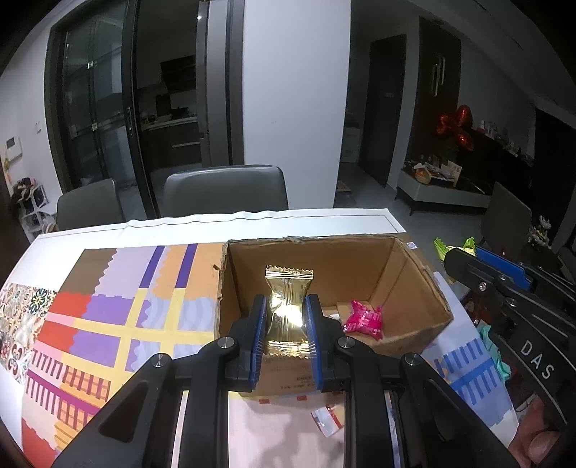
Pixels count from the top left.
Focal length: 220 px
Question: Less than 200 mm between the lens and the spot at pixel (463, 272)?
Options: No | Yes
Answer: Yes

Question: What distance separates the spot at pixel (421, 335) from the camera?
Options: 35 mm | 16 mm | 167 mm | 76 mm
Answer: 167 mm

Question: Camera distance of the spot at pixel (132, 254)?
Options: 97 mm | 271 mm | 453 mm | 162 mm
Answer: 453 mm

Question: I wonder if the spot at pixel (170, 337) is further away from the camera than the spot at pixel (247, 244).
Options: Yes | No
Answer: Yes

